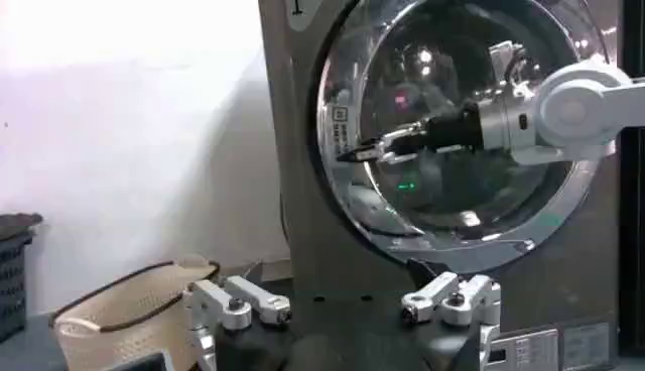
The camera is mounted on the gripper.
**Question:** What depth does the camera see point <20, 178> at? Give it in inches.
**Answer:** around 51.9 in

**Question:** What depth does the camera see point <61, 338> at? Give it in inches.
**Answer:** around 30.3 in

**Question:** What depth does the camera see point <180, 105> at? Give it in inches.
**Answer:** around 54.6 in

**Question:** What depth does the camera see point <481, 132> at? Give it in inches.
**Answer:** around 15.9 in

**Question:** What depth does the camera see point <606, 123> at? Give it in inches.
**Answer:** around 13.6 in

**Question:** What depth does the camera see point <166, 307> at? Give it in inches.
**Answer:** around 30.6 in

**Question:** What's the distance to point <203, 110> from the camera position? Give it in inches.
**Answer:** around 55.2 in

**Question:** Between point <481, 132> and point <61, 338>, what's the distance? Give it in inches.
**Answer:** around 38.3 in

